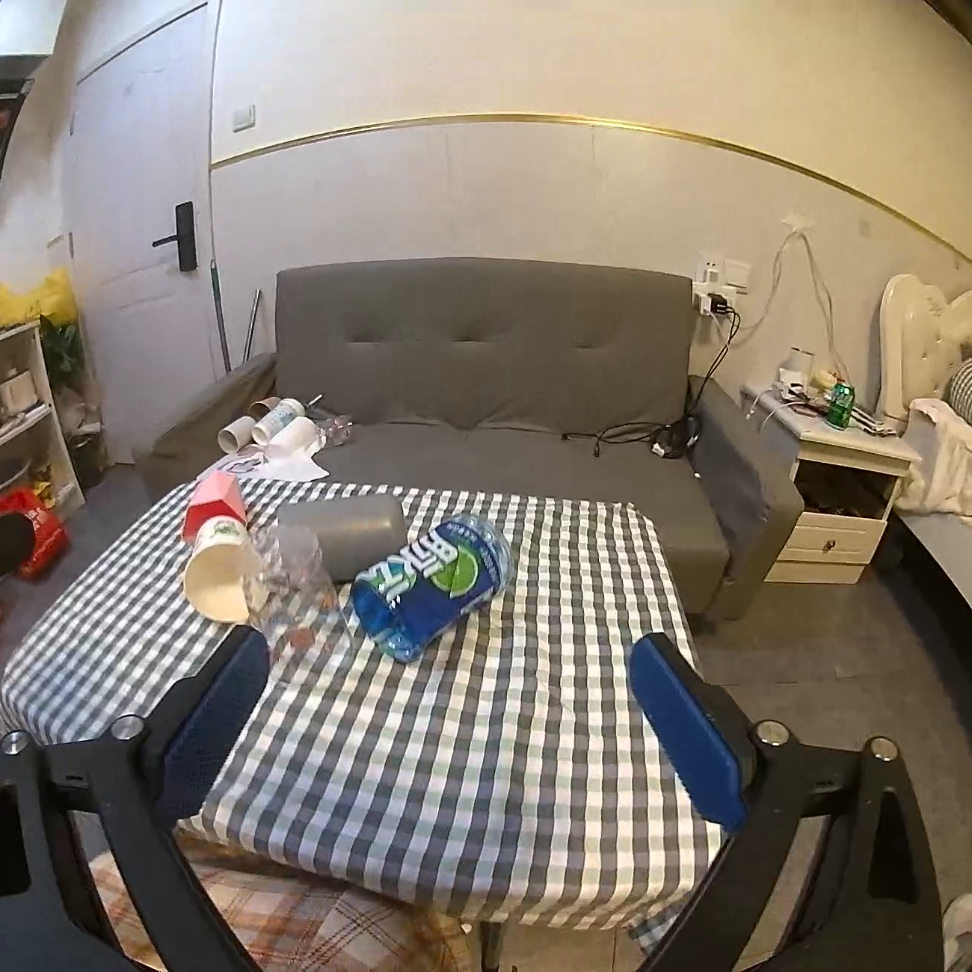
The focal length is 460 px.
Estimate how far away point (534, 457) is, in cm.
105.0
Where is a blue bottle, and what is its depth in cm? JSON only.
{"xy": [412, 595], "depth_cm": 28.8}
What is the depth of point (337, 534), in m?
0.355
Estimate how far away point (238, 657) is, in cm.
8.9
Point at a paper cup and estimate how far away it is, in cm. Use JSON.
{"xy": [225, 561], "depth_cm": 33.1}
